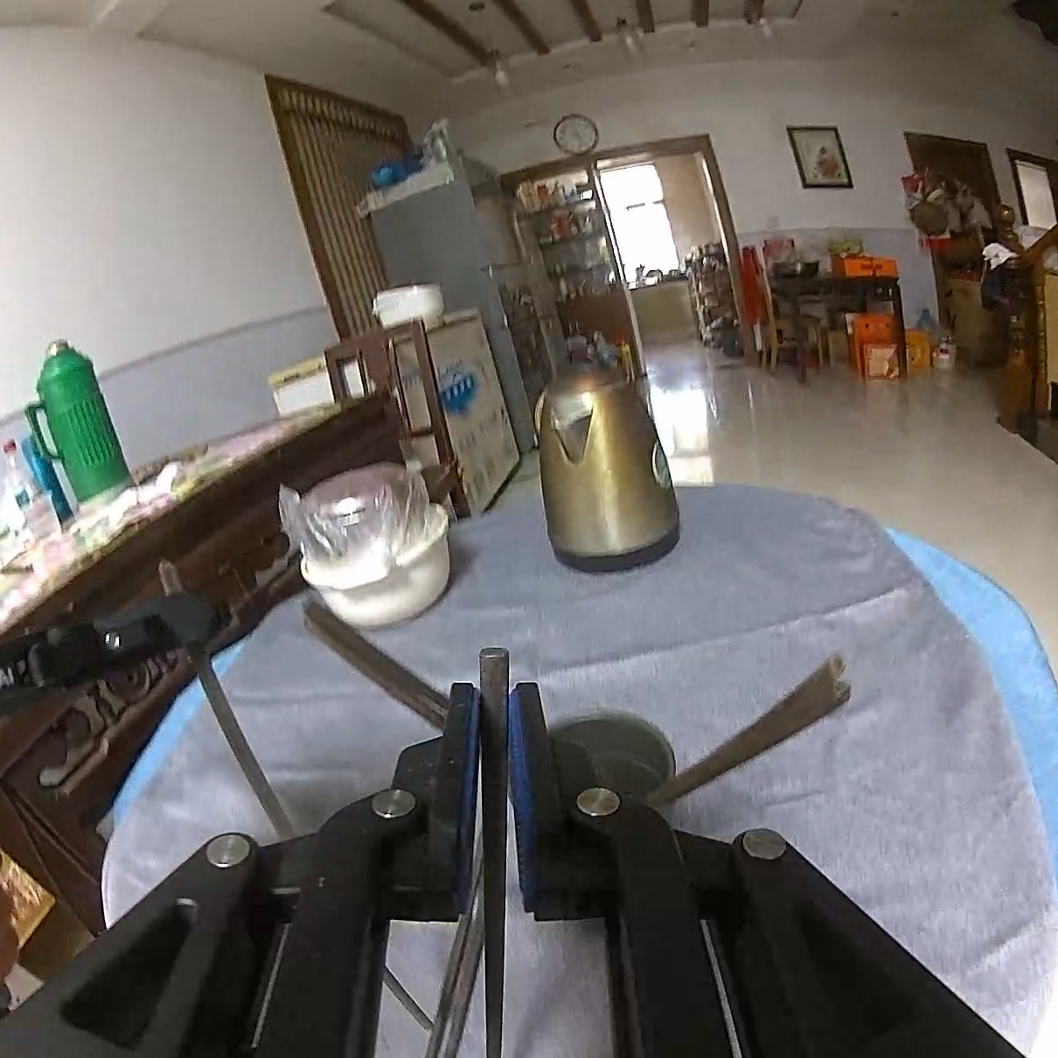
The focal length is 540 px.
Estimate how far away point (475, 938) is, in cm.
25.4
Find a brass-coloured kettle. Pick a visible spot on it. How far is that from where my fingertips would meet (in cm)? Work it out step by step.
Where the fingertips would meet: pixel (491, 704), depth ≈ 12.9 cm
Brass-coloured kettle: pixel (607, 485), depth ≈ 53.9 cm
Ahead = object depth - fingertip depth = 53.9 - 12.9 = 41.0 cm
Right of the fingertips ≈ 12.2 cm
Down from the fingertips ≈ -10.9 cm
Distance = √(ahead² + right² + down²) = √(41.0² + 12.2² + (-10.9)²) = 44.1 cm
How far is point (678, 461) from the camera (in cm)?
239.4
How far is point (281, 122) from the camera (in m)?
1.92
